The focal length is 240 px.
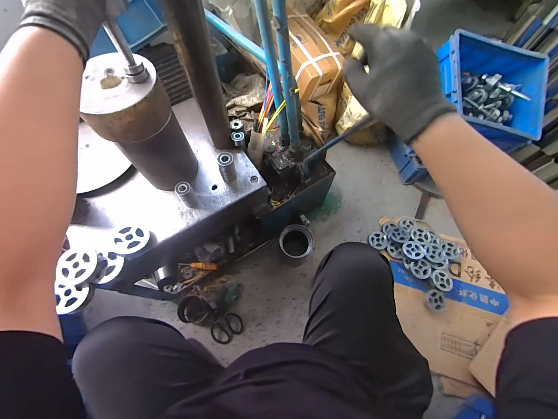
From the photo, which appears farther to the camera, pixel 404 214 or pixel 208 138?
pixel 404 214

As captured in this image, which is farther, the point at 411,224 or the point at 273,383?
the point at 411,224

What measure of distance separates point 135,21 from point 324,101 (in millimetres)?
773

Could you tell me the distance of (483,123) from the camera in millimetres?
843

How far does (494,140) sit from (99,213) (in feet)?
4.580

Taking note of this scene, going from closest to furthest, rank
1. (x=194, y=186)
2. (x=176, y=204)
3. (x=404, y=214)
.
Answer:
1. (x=194, y=186)
2. (x=176, y=204)
3. (x=404, y=214)

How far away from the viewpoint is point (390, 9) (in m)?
0.753

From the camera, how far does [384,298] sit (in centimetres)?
45.7

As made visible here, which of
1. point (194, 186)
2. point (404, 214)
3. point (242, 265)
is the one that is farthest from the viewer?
point (404, 214)

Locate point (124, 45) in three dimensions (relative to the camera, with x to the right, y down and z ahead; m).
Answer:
(-0.237, -0.252, 0.372)

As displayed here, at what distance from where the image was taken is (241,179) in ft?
2.069

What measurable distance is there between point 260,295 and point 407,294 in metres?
0.597

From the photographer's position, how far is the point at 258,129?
703 mm

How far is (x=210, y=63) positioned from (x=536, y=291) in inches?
23.43

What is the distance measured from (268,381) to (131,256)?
38.2 centimetres

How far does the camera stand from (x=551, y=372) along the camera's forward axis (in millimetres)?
214

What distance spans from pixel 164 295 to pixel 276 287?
15.79 inches

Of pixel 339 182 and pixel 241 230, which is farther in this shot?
pixel 339 182

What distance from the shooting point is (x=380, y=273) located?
457mm

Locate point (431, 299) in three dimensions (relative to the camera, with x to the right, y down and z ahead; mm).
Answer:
(559, 329, 884)

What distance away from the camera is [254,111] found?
81.4cm

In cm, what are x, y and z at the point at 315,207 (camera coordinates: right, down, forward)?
(16.2, -0.7, 105.9)

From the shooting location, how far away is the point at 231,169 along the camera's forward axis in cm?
62.3
